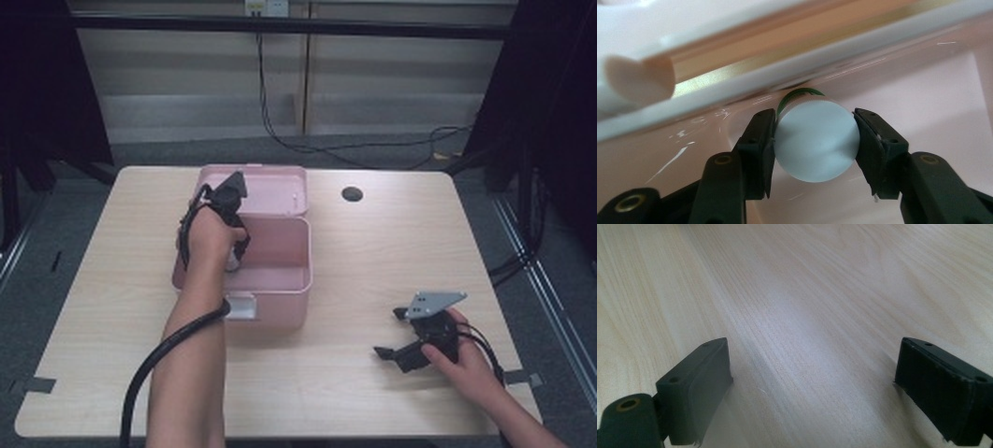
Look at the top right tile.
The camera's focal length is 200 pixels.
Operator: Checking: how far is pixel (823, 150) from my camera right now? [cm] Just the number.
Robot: 9.2
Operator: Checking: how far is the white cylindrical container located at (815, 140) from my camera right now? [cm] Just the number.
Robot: 9.1
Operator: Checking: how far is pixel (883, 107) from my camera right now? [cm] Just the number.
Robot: 16.0
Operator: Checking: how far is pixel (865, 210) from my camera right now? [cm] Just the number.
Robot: 17.2
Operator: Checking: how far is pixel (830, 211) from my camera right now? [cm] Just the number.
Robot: 17.2
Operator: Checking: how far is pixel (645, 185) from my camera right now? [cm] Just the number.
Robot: 16.7
